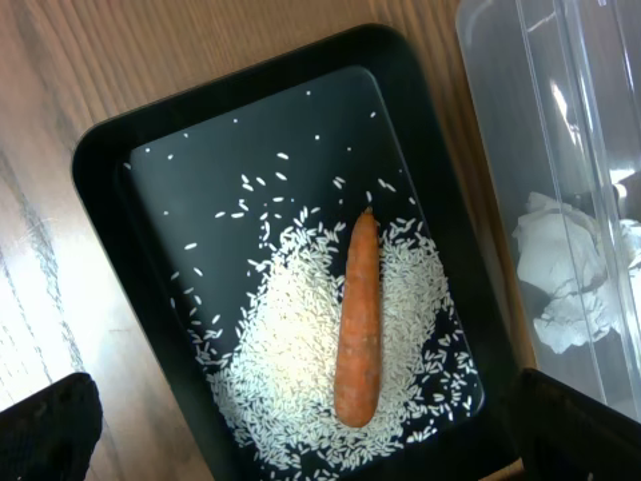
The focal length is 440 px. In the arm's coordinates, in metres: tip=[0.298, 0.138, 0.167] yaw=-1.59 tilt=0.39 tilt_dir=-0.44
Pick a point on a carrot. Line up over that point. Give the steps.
Carrot: at (359, 336)
Spot straight below the gripper: (250, 267)
Error right in the picture ≈ 0.063 m
Error up in the picture ≈ -0.038 m
Picture right, in the arm's axes = (cos(yaw), sin(yaw)) = (cos(-1.59), sin(-1.59)) = (-0.019, -1.000)
Picture up, in the arm's axes = (-sin(yaw), cos(yaw)) = (1.000, -0.019)
Move = error right * picture right + error up * picture up = 0.063 * (-0.019, -1.000) + (-0.038) * (1.000, -0.019) = (-0.039, -0.062) m
Target = tip + move = (0.298, 0.138) + (-0.039, -0.062) = (0.259, 0.076) m
Length of the move = sqrt((-0.039)^2 + (-0.062)^2) = 0.073 m
Lined up already (within 0.02 m)? 0.073 >= 0.02, so no
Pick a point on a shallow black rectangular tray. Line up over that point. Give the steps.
Shallow black rectangular tray: at (363, 62)
Spot straight below the gripper: (250, 267)
Error right in the picture ≈ 0.068 m
Error up in the picture ≈ 0.123 m
Picture right, in the arm's axes = (cos(yaw), sin(yaw)) = (cos(-1.59), sin(-1.59)) = (-0.019, -1.000)
Picture up, in the arm's axes = (-sin(yaw), cos(yaw)) = (1.000, -0.019)
Move = error right * picture right + error up * picture up = 0.068 * (-0.019, -1.000) + 0.123 * (1.000, -0.019) = (0.122, -0.070) m
Target = tip + move = (0.298, 0.138) + (0.122, -0.070) = (0.420, 0.068) m
Length of the move = sqrt(0.122^2 + (-0.070)^2) = 0.141 m
Lined up already (within 0.02 m)? 0.141 >= 0.02, so no
